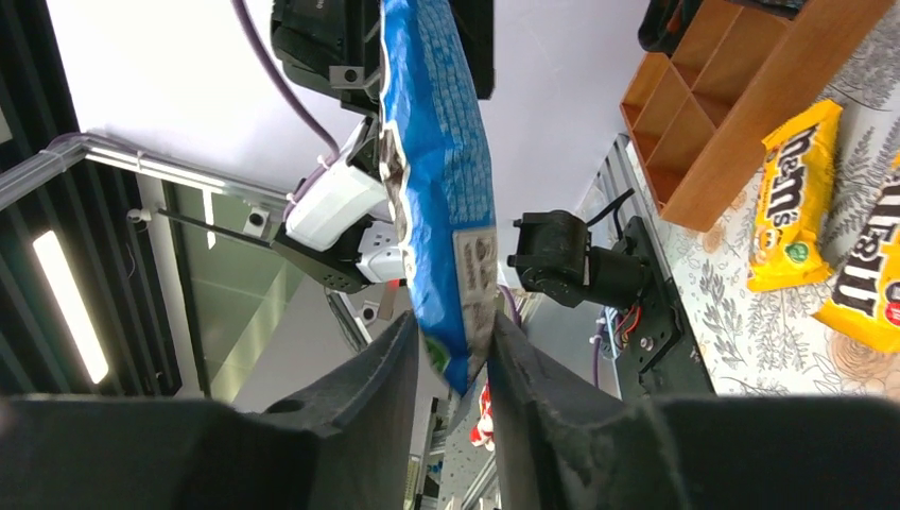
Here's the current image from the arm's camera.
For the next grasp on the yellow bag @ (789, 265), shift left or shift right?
right
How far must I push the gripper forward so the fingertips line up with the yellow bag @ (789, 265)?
10.7 centimeters
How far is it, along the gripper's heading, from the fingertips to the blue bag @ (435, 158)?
0.9 centimeters
